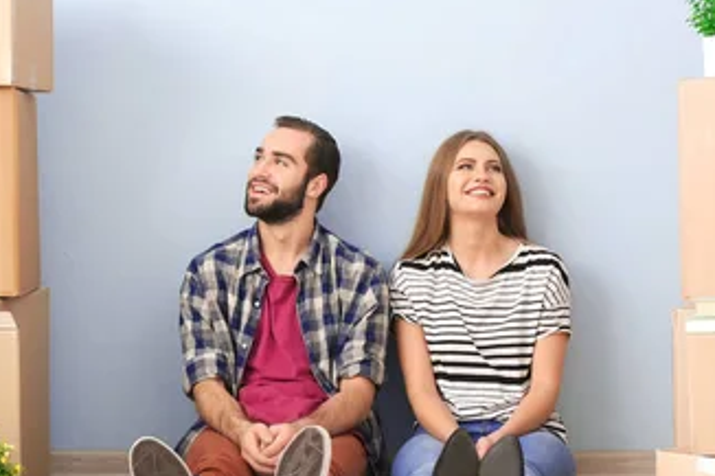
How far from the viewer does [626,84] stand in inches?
139

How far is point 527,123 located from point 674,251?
450 mm

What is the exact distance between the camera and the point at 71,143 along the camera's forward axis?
3.57 m

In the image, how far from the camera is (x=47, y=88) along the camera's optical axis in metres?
3.34

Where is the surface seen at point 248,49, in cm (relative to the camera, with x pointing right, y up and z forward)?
(-26, 44, 355)

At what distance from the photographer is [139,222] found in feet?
11.7

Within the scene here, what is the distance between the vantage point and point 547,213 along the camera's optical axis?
11.7ft

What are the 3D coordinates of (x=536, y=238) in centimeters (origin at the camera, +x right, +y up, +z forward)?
(42, 0, 356)

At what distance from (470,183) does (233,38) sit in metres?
0.67

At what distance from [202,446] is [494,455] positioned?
0.71 m

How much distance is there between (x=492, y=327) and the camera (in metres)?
3.34

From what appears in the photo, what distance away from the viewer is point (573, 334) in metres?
3.56

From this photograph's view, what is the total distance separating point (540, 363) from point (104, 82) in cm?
121

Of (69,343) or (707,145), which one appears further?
(69,343)

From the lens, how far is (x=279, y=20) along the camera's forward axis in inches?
140

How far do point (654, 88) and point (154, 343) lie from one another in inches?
51.7

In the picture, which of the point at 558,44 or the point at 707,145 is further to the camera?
the point at 558,44

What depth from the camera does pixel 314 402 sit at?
3.32 metres

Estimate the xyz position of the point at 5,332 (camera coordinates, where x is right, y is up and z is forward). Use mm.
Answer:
(-626, -168, 2695)

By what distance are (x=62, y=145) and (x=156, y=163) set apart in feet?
0.74
